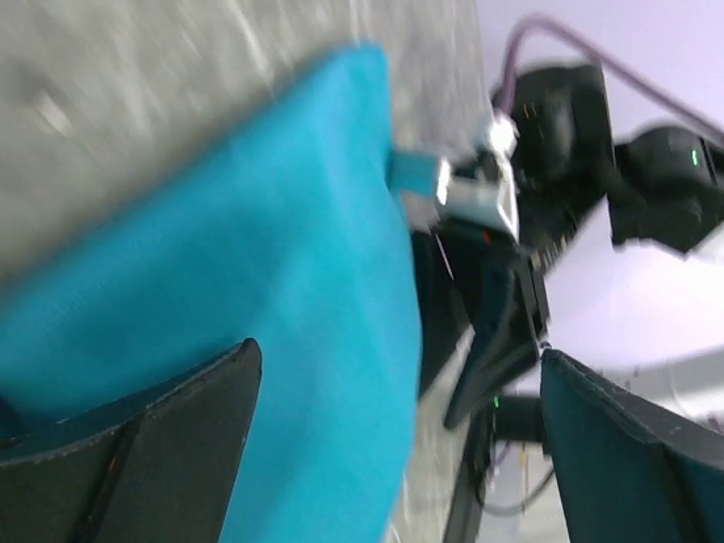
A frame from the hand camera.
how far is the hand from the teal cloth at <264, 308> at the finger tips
5.2 centimeters.
